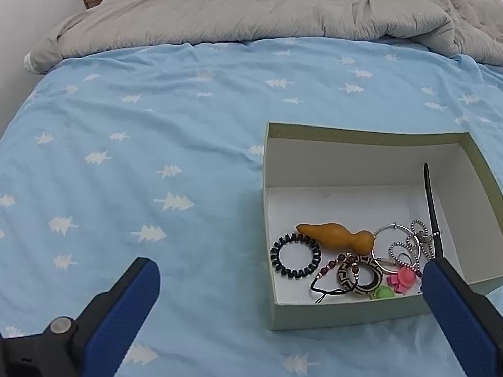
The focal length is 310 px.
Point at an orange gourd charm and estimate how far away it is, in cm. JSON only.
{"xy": [332, 235], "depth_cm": 32.8}
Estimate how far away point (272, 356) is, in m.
0.256
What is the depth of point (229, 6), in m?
0.651
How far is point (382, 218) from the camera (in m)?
0.365
